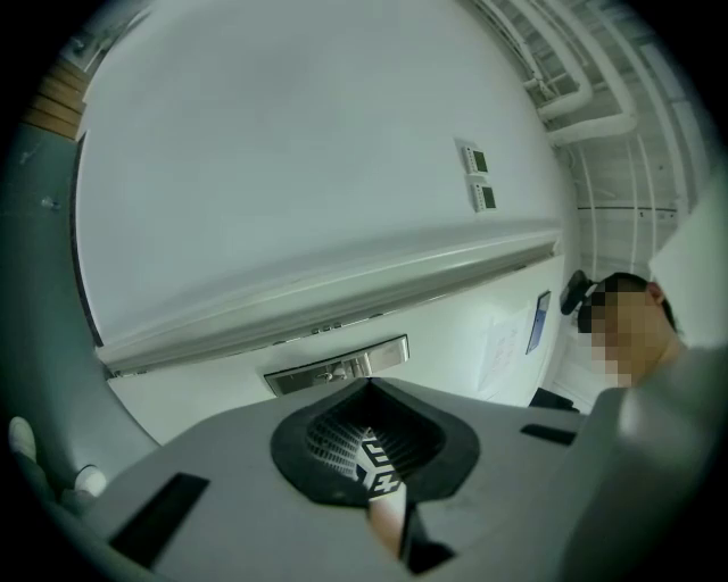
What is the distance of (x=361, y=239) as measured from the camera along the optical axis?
0.374 m

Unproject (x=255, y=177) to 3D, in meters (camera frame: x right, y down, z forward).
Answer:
(-0.236, -0.253, 0.293)

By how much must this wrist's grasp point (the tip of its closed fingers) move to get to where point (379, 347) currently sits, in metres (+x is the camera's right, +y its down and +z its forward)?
(0.027, 0.073, 0.288)

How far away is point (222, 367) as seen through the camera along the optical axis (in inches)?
12.86

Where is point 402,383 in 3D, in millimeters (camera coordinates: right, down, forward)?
(22, 53, 94)

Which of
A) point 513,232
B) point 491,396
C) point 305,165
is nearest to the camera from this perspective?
point 305,165

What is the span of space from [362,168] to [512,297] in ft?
2.101

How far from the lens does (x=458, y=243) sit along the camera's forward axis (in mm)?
433

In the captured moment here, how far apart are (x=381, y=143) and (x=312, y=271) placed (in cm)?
35.2

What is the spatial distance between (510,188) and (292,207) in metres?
0.711

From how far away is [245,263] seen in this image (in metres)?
0.327

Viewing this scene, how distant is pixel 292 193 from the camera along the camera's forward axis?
321mm

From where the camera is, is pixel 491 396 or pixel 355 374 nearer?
pixel 355 374

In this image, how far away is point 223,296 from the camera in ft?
1.077

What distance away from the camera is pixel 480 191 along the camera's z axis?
0.422m

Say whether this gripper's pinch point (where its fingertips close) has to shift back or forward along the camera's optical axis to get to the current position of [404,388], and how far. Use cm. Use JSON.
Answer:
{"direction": "back", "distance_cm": 2.2}

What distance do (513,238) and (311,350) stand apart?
0.735 m

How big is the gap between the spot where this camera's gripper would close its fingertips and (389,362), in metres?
0.333

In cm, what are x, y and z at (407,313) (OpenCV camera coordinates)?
(10.6, 4.6, 41.4)

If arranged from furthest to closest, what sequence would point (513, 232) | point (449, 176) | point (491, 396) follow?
point (491, 396)
point (513, 232)
point (449, 176)

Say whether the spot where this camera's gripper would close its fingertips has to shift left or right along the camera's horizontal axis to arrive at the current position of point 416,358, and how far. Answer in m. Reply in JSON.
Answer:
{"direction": "right", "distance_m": 0.136}

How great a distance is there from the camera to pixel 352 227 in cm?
36.5

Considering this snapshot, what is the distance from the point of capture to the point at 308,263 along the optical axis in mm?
359

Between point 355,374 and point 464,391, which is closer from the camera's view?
point 355,374

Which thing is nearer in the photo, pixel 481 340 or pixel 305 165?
pixel 305 165

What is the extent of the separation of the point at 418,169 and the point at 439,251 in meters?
0.220

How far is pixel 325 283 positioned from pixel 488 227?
51.4 cm
